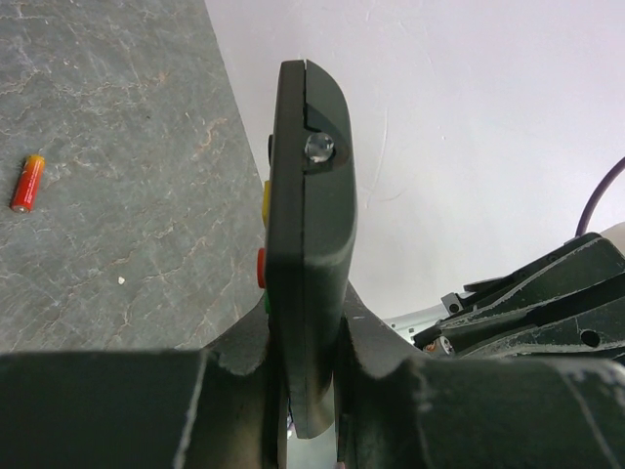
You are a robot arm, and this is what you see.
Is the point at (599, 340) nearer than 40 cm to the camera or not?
Yes

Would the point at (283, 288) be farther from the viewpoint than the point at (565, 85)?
No

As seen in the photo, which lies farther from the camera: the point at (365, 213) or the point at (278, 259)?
point at (365, 213)

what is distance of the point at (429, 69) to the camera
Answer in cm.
71.7

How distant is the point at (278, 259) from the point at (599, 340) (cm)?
18.2

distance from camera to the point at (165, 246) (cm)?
39.8

